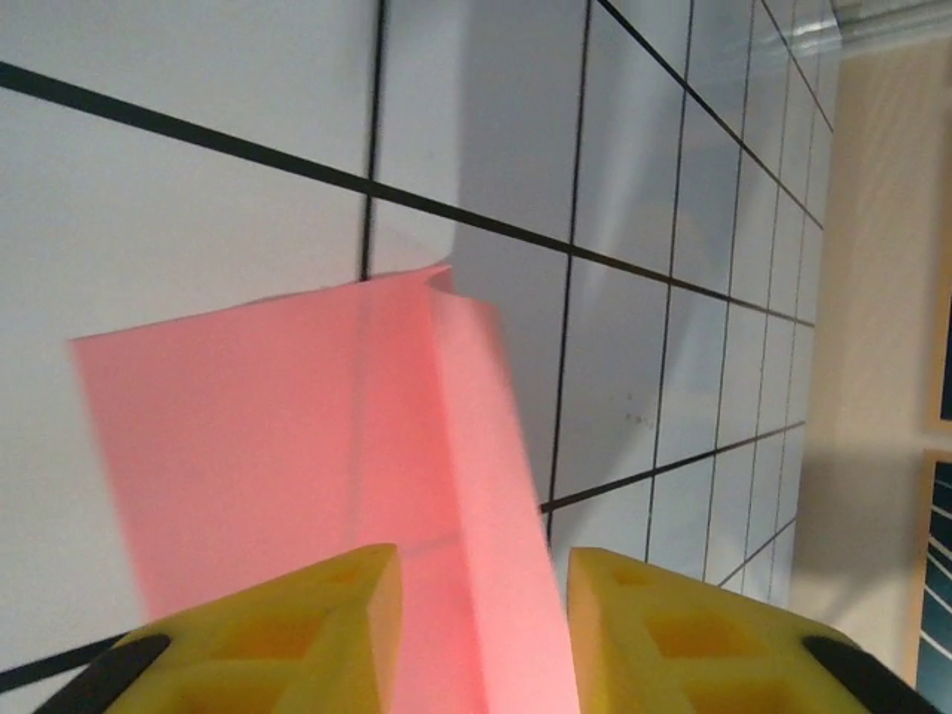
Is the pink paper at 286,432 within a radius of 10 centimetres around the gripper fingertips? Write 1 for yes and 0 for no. 1
